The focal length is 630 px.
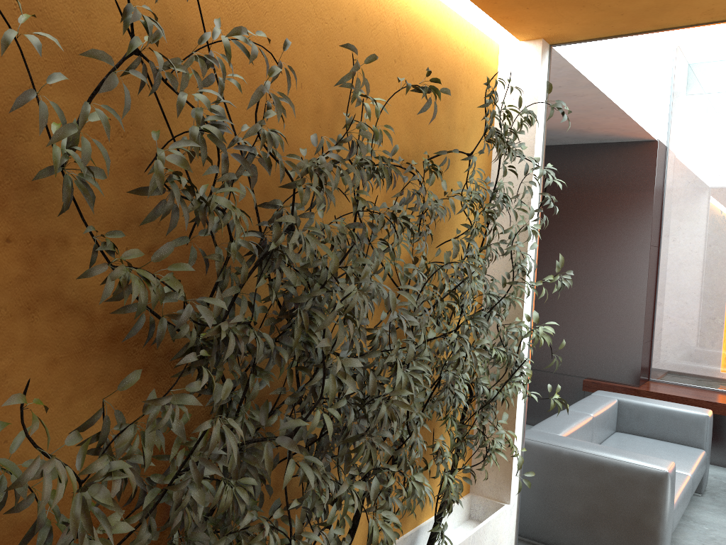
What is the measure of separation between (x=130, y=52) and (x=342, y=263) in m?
0.93

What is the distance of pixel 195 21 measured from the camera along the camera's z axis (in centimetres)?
186

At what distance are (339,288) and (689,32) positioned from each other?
198 inches

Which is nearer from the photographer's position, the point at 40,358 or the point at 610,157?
the point at 40,358

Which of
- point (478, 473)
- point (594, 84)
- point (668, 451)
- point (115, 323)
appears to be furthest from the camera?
point (668, 451)

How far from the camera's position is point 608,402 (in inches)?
201

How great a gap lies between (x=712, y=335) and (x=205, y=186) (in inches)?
233

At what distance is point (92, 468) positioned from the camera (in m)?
1.16

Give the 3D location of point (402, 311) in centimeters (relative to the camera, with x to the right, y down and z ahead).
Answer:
(15, 15, 247)

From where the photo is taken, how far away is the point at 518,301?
3.18 meters

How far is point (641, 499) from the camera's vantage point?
3564 millimetres

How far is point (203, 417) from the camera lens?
78.5 inches

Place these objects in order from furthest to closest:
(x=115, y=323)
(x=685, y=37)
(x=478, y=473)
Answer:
(x=685, y=37)
(x=478, y=473)
(x=115, y=323)

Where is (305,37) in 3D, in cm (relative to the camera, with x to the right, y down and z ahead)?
(-21, -84, 225)

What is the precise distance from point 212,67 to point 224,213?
44 centimetres

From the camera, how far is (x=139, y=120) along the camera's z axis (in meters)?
1.73

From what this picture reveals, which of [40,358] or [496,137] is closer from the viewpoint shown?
[40,358]

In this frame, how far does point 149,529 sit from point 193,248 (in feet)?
2.34

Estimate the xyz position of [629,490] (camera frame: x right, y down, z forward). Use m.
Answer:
(1.53, 1.24, 3.60)

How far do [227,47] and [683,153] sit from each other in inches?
233

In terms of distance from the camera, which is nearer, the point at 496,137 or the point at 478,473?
the point at 496,137

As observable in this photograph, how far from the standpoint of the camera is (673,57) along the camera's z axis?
640 cm

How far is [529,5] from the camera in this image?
9.87ft
